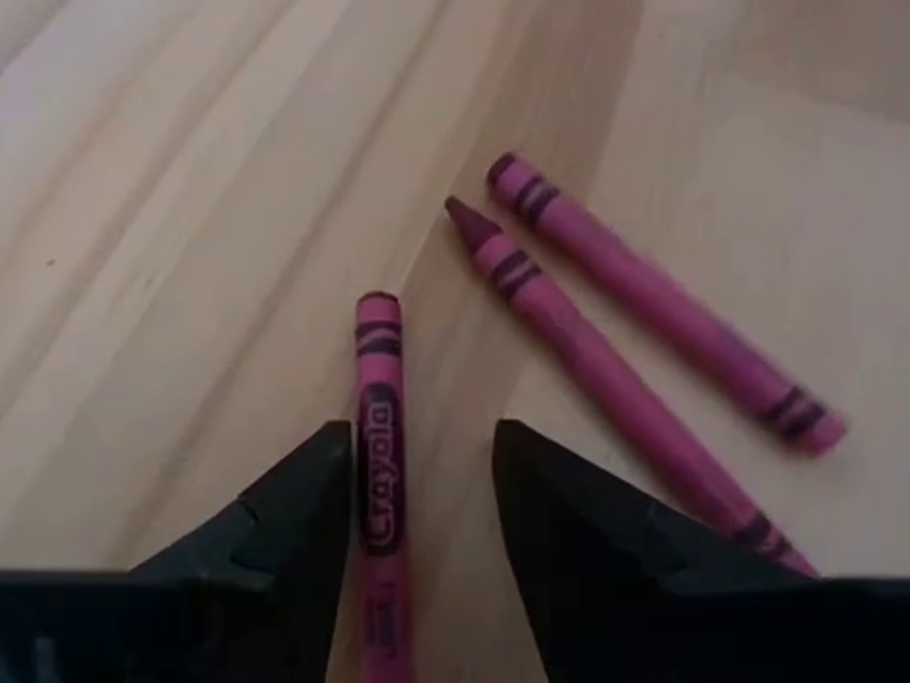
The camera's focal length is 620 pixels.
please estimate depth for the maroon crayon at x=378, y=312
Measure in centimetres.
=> Around 10.5cm.
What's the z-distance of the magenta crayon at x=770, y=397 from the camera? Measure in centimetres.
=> Approximately 9.6cm.
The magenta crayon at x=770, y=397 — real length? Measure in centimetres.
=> 7.2cm end to end.
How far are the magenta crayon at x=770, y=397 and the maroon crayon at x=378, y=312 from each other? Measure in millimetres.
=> About 64mm.
